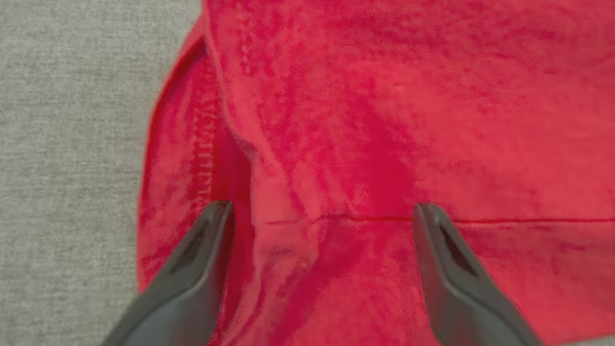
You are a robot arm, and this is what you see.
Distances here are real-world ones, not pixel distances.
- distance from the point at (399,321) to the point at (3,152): 0.120 metres
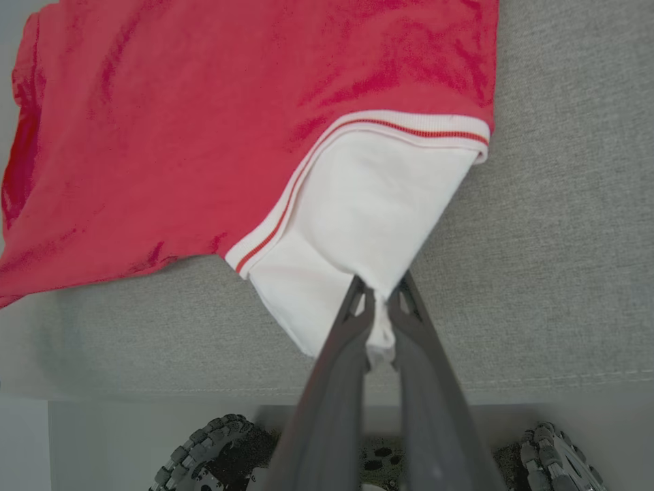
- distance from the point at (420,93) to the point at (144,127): 0.194 metres
